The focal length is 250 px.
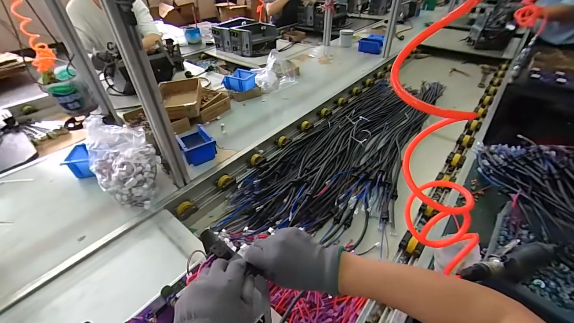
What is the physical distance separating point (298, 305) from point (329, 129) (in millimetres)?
714

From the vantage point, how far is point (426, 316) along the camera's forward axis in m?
0.309

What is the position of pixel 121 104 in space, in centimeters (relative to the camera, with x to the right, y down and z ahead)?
(-85.5, -29.7, 131.6)

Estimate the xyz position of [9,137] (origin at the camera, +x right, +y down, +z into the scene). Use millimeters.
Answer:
(-1067, -92, 979)

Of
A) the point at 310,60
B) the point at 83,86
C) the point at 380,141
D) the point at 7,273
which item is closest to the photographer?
the point at 83,86

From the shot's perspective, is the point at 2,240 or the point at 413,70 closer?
the point at 2,240

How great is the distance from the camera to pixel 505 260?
0.442 metres

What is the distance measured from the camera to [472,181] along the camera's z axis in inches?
29.40

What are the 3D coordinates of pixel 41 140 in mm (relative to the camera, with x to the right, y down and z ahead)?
(-1067, -93, 1106)

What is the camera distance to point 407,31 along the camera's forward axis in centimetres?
204.8

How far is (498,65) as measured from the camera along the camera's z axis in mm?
1543

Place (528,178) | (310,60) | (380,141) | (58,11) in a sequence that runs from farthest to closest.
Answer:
1. (310,60)
2. (380,141)
3. (58,11)
4. (528,178)

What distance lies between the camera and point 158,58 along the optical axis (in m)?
1.265

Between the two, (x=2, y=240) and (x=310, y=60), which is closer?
(x=2, y=240)

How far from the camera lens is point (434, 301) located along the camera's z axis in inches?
11.88

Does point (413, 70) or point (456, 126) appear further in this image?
point (413, 70)

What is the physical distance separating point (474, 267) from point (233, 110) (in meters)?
0.986

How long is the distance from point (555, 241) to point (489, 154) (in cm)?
36.8

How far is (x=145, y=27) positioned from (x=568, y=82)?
229.2cm

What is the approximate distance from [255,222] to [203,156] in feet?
0.934

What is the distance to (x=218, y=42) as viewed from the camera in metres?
1.809

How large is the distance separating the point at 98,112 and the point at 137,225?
51.0cm

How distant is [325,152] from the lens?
960 mm
